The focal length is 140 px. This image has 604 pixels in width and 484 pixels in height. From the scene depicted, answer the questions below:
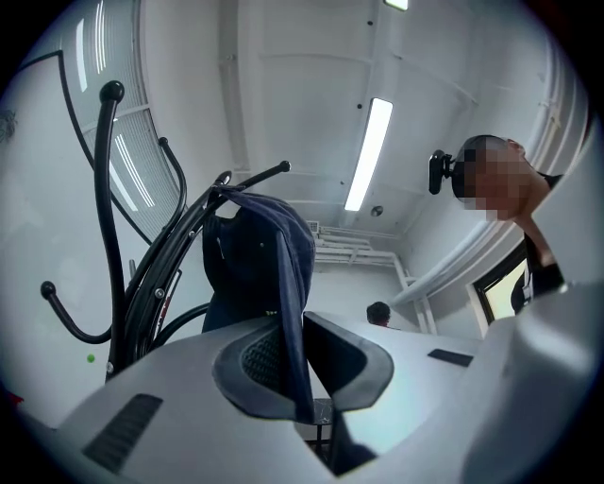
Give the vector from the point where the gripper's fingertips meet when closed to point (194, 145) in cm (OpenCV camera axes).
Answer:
(-106.0, -103.4, 96.4)

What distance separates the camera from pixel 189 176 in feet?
3.630

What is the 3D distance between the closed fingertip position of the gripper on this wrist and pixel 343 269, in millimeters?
2639

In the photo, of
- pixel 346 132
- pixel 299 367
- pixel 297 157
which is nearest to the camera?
pixel 299 367

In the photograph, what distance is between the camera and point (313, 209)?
97.39 inches

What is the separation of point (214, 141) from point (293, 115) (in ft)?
3.345

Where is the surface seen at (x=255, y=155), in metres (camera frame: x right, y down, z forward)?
(-0.629, -1.235, 1.789)

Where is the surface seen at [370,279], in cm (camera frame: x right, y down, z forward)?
(132.2, 68.7, 246.8)

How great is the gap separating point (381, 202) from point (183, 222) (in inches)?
101.90

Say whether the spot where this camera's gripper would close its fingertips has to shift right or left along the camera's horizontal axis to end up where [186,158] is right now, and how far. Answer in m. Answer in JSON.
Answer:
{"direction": "left", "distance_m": 1.071}

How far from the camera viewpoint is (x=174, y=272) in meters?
0.151

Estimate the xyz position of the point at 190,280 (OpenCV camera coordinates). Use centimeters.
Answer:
(-114.3, 39.3, 125.1)

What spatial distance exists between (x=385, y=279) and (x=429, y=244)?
104.7cm

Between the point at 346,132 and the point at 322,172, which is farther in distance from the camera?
the point at 322,172

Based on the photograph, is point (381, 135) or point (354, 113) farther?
point (354, 113)

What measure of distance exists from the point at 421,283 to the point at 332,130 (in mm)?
2315

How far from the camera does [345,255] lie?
7.777ft

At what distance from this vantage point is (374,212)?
1.857 meters

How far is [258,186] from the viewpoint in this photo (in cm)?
214.3

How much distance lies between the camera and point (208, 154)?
4.323ft

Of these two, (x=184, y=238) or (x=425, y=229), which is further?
(x=425, y=229)

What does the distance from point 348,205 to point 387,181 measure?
0.877 meters

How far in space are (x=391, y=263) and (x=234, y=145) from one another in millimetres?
3268

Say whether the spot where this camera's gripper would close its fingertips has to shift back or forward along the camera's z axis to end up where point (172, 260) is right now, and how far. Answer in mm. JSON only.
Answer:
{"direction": "forward", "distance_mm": 40}

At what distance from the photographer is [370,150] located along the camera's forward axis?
1.158 m

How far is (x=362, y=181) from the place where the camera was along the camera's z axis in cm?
141.7

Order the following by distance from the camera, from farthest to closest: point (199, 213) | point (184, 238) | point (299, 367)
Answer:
point (199, 213), point (184, 238), point (299, 367)
